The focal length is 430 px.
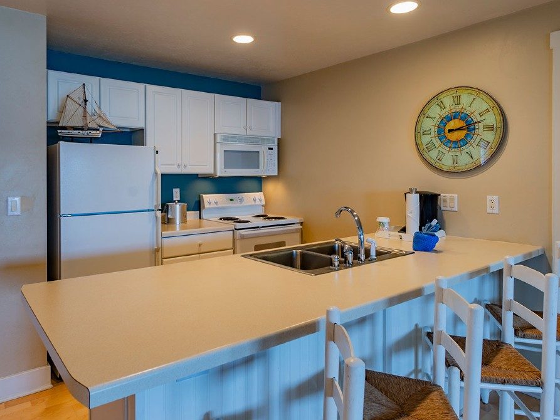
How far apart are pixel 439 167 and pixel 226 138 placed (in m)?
1.77

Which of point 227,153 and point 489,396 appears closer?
point 489,396

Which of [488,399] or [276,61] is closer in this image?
[488,399]

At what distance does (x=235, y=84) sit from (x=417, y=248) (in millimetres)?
2593

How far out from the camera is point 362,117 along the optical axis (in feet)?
11.3

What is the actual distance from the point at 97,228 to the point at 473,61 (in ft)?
8.46

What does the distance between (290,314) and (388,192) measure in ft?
7.21

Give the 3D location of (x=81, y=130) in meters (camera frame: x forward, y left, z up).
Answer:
(2.93, 1.39, 0.56)

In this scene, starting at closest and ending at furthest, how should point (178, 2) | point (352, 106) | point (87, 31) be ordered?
point (178, 2) < point (87, 31) < point (352, 106)

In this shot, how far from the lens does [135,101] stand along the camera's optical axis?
10.6 feet

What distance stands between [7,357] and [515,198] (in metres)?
3.07

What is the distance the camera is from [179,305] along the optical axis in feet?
4.33

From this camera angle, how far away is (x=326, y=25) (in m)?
2.72

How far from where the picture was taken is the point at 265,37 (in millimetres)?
2933

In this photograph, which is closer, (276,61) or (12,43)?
(12,43)

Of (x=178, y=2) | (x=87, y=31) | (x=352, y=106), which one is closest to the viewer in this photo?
(x=178, y=2)

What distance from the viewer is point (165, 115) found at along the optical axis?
3403 millimetres

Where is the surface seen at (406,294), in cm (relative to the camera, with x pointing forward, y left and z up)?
(155, -43, -30)

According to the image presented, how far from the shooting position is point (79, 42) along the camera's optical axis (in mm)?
2953

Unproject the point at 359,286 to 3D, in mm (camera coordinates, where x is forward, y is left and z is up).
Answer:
(1584, -281, -276)

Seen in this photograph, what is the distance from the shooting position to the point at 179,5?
237 centimetres

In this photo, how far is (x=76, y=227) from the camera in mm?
2624

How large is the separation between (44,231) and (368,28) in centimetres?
235
